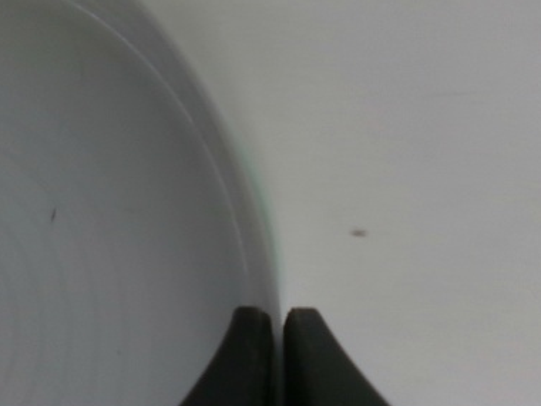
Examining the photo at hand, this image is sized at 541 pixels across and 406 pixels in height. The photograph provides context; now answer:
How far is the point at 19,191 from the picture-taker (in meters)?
0.189

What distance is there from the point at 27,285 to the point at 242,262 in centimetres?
6.6

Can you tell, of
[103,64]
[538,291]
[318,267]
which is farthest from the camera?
[318,267]

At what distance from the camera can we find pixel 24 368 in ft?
0.625

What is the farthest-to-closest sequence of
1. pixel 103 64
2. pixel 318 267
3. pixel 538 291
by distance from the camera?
pixel 318 267 > pixel 538 291 > pixel 103 64

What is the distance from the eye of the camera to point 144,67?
0.734ft

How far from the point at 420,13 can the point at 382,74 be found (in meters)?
0.024

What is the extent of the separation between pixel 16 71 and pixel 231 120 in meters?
0.085

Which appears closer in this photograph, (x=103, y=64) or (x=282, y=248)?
(x=103, y=64)

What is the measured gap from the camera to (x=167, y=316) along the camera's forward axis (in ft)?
0.626

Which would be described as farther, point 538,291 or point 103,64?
point 538,291

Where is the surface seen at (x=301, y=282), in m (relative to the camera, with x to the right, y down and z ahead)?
(0.011, 0.029, 0.235)

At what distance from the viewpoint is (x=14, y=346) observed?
0.625ft

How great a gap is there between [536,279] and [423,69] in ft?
0.256

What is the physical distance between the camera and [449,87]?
220 millimetres

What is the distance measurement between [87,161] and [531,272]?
0.143 meters

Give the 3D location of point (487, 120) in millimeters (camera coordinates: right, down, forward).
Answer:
(71, -27, 216)

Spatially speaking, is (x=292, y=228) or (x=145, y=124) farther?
(x=292, y=228)

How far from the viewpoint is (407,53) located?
22.5cm

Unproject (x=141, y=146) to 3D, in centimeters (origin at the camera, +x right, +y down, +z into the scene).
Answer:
(-3.8, -1.7, 19.0)

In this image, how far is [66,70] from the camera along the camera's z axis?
7.35 inches

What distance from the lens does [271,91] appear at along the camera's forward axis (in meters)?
0.242
